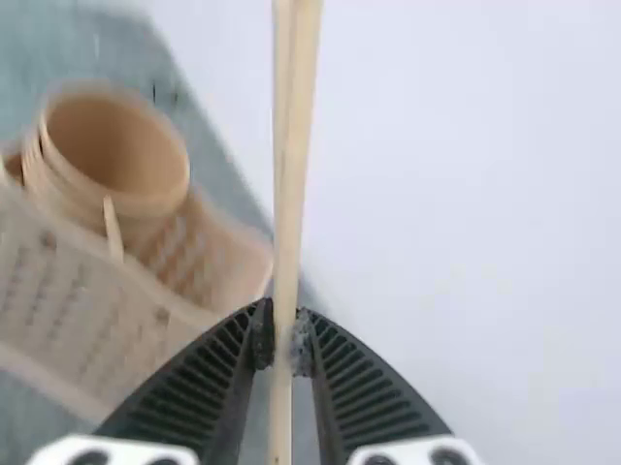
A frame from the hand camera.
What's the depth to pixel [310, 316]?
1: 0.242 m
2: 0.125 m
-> 2
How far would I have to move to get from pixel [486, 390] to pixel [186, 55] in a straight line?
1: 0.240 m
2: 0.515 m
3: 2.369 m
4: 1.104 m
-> 2
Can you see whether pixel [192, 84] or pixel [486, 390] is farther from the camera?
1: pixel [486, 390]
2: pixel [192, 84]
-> 2
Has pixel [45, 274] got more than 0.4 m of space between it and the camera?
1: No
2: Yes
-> 1
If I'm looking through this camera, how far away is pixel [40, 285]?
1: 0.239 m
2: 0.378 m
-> 1
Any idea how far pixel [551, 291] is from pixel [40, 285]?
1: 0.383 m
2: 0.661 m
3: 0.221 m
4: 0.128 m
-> 1
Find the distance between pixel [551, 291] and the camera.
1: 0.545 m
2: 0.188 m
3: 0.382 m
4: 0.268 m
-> 3
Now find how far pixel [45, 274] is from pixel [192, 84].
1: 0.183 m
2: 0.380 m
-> 2
